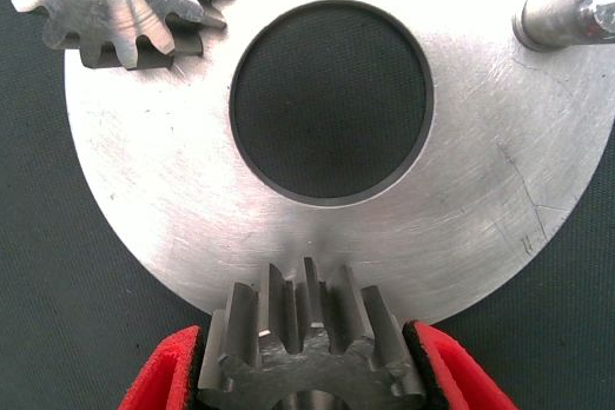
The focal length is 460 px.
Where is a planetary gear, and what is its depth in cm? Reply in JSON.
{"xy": [310, 381], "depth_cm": 7.8}
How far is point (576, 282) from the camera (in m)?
0.130
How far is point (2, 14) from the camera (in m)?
0.118
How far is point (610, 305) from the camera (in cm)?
13.2
